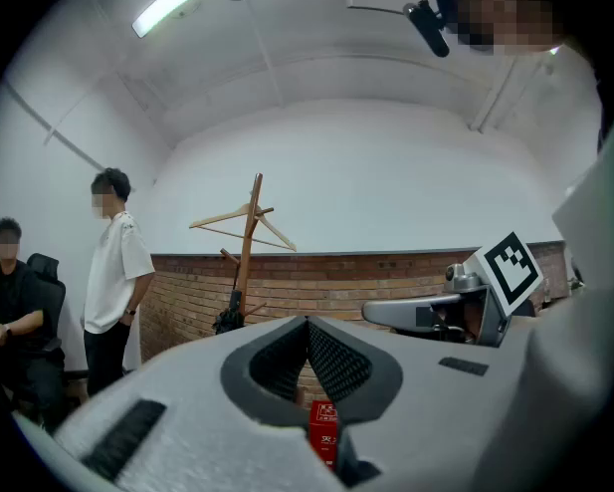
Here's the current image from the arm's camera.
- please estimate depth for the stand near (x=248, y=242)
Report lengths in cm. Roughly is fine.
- 53 centimeters
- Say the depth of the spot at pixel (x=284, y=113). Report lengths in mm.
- 1246 millimeters
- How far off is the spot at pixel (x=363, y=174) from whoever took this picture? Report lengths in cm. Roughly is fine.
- 88 centimeters
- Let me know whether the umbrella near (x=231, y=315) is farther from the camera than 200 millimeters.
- yes
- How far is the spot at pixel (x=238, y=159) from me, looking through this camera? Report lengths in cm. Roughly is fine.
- 113 centimeters
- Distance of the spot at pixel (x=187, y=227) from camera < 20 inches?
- no
